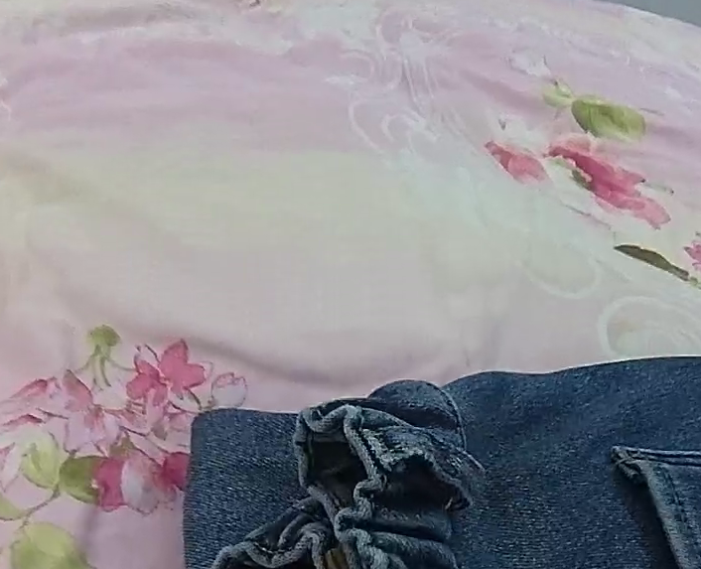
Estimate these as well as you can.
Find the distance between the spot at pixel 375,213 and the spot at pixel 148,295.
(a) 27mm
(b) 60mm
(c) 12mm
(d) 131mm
(d)

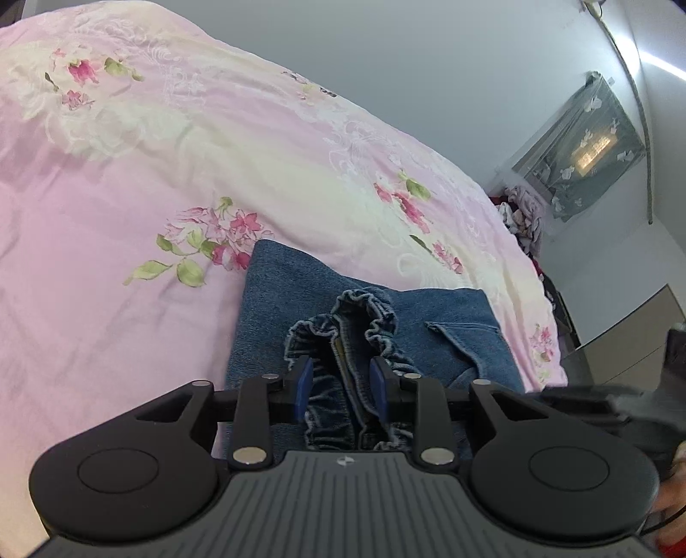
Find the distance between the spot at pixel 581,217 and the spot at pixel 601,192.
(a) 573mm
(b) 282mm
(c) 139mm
(b)

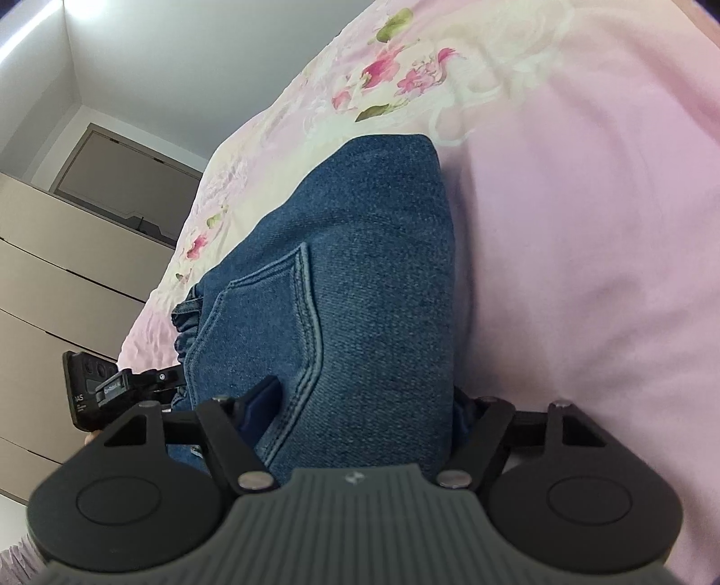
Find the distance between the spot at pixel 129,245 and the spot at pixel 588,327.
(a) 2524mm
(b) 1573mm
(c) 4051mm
(a)

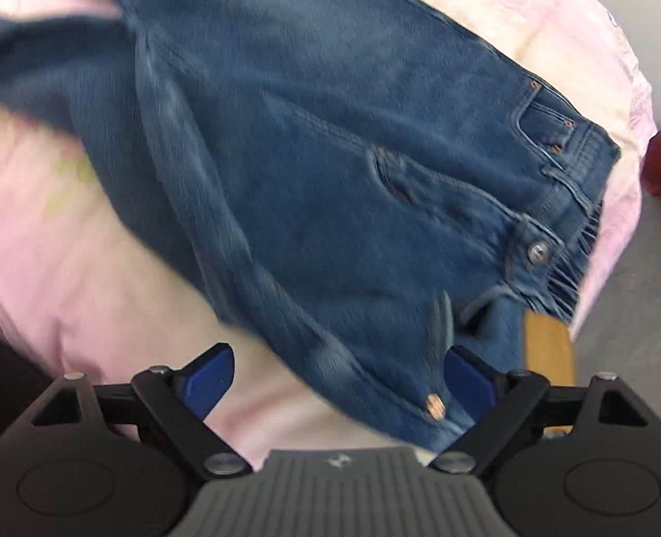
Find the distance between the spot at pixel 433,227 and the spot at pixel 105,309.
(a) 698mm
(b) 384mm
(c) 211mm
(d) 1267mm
(c)

